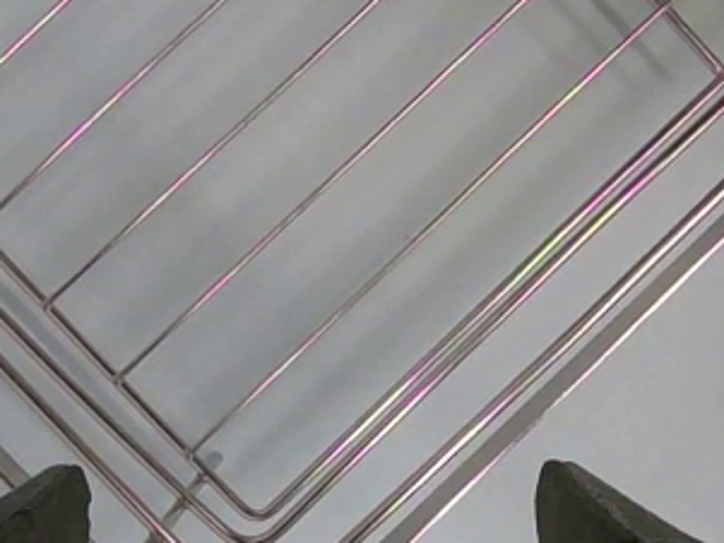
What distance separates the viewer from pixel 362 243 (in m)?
0.295

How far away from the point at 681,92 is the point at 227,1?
14.8 cm

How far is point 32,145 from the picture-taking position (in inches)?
11.34

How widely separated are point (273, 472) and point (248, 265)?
65 millimetres

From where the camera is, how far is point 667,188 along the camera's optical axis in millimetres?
305

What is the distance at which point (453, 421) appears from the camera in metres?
0.292

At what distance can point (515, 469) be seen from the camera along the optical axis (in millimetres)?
293

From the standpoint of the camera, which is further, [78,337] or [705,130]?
[705,130]

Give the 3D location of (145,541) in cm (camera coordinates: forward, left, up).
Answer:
(27.8, 6.7, -8.3)

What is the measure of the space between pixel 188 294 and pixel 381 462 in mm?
80

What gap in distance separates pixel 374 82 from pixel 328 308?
0.073 m

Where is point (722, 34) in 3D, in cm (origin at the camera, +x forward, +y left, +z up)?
(31.2, -11.7, 7.6)

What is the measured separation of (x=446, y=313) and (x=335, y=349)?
0.121 ft

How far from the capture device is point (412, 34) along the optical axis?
0.992ft

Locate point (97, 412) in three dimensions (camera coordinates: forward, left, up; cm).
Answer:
(28.0, 8.2, -4.3)

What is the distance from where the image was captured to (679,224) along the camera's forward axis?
30.5 cm

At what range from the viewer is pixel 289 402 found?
28.8 centimetres

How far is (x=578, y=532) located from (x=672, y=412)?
189 mm

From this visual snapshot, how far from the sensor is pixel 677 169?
30.6cm
